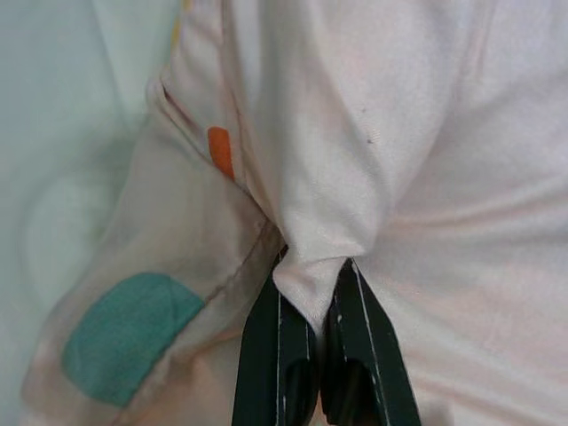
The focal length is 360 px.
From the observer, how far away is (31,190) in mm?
237

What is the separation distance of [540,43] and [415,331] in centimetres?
8.4

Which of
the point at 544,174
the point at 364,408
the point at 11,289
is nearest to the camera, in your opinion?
the point at 364,408

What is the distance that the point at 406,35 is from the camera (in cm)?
7.3

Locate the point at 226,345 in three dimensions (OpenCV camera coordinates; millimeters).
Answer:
(-16, 36, 97)

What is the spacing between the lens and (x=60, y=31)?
0.239m

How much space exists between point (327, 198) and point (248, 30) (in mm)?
46

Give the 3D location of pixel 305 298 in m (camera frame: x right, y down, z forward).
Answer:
(0.004, 0.018, 0.073)

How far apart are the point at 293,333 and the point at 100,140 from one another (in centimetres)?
21.6

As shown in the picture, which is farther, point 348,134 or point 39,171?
point 39,171

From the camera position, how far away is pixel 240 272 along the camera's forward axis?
10.2cm

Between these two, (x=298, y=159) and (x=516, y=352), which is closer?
(x=298, y=159)

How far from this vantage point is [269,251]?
10.4cm

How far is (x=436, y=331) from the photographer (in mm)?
107

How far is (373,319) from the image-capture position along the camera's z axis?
0.242 feet

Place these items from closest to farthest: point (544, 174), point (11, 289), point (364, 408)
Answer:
point (364, 408) < point (544, 174) < point (11, 289)

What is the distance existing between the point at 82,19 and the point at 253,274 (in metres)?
0.235

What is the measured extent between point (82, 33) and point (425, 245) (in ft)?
0.832

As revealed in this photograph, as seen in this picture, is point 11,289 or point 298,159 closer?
point 298,159

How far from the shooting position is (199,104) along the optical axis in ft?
0.359

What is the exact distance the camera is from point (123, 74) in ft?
0.771

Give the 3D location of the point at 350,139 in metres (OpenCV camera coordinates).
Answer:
(0.012, -0.014, 0.070)

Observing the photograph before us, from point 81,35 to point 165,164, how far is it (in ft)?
0.598
